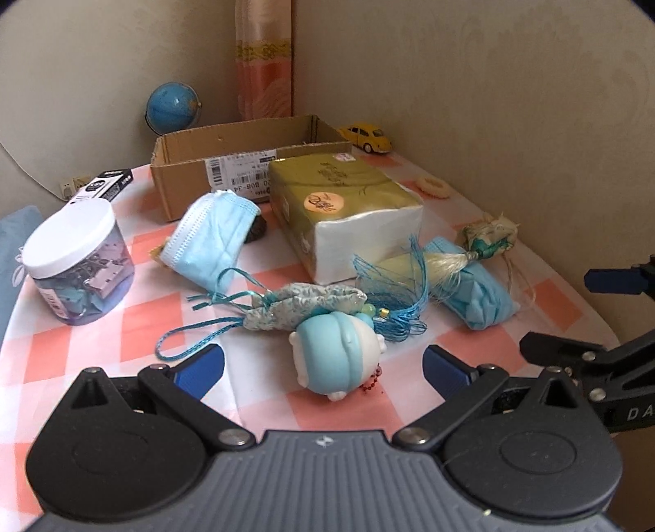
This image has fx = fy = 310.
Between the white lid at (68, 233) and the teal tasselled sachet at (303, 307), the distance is eight inches.
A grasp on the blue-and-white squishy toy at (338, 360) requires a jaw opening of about two inches.
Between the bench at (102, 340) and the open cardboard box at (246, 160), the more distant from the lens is the open cardboard box.
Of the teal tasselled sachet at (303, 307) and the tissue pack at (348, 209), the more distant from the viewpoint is the tissue pack.
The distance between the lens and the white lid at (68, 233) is seven inches.
